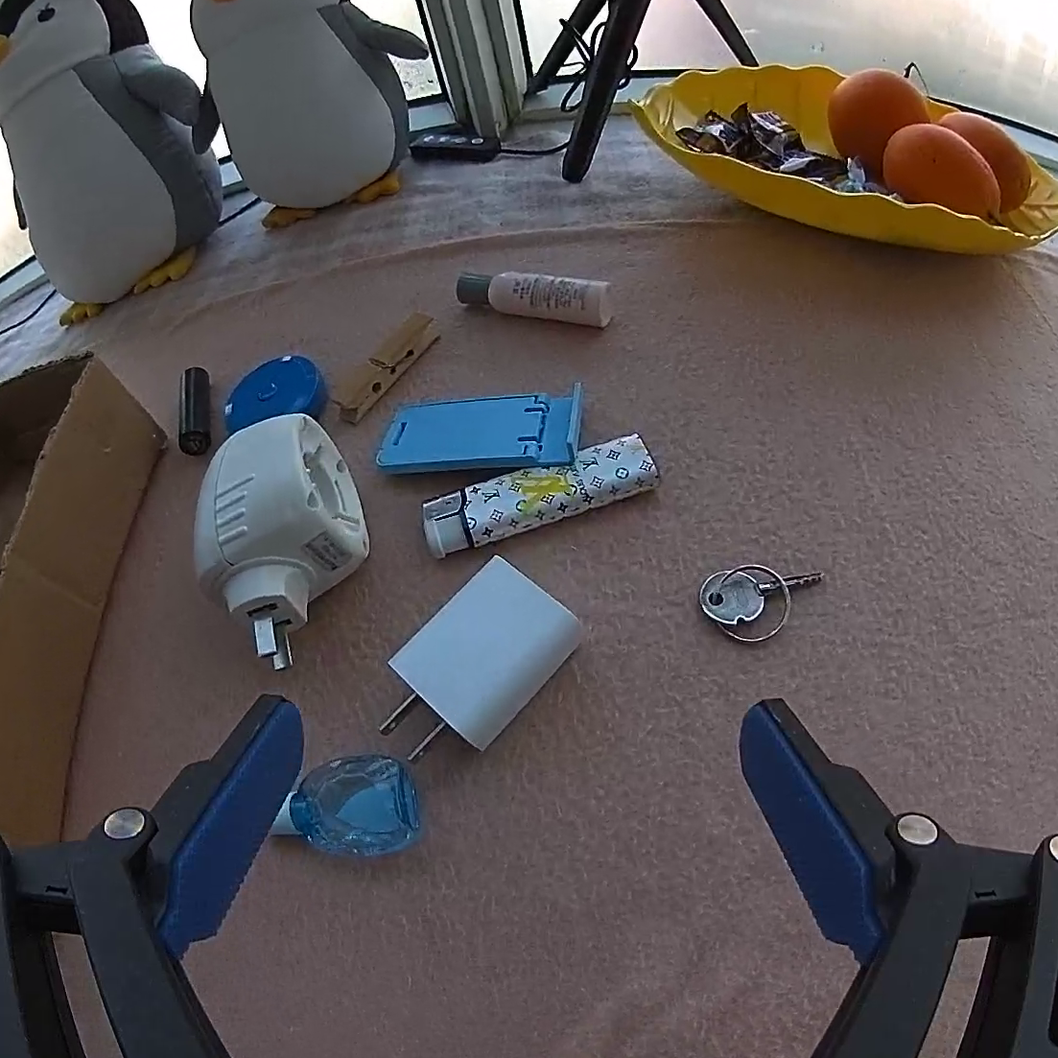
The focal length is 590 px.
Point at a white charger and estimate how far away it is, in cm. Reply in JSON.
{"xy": [503, 636], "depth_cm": 16.6}
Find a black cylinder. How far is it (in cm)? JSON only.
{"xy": [193, 385], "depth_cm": 26.4}
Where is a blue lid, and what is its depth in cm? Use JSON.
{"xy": [284, 385], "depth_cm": 24.7}
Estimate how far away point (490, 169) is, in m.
0.348
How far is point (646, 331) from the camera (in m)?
0.244
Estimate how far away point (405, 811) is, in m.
0.155
